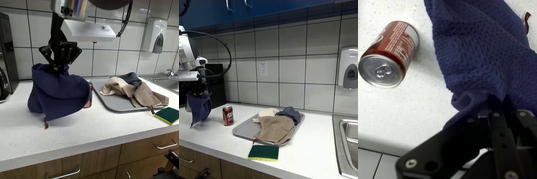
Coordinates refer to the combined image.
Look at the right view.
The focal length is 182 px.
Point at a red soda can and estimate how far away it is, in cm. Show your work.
Location: (392, 49)
Opposite edges: (374, 41), (407, 68)
Size in the image = sqrt((407 - 374)**2 + (68 - 41)**2) = 43 px
True size ~ 5.4 cm
Depth = focal length * true size / size in the image = 182 * 5.4 / 43 = 22.9 cm
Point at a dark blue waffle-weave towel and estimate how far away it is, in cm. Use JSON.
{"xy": [479, 49], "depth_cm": 13.9}
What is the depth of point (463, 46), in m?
0.137
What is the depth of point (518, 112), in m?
0.131
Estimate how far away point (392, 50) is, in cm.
22.5
